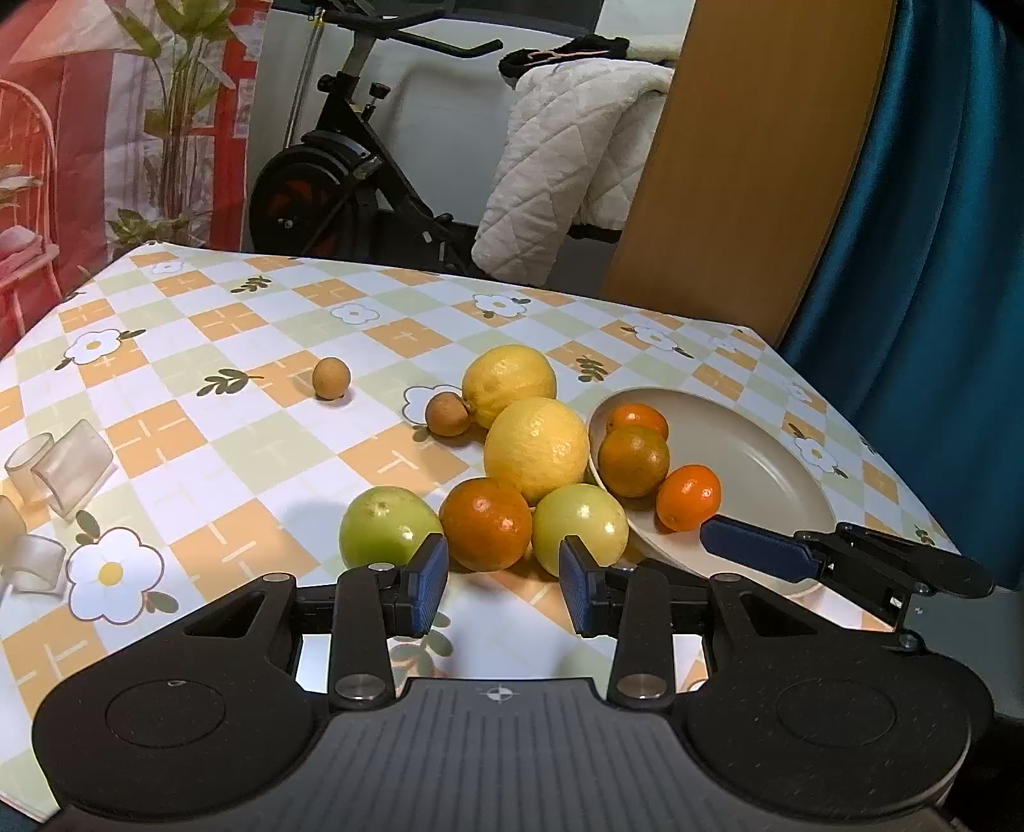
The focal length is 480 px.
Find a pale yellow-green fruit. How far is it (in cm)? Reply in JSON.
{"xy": [510, 374], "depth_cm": 28.4}
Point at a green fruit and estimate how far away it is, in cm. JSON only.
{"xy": [385, 524], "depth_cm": 18.2}
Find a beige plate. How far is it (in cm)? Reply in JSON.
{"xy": [766, 486], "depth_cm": 32.3}
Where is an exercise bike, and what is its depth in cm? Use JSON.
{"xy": [314, 203], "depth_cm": 111.7}
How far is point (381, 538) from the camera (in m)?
0.18
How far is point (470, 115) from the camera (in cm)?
116.4
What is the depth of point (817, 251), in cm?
59.1
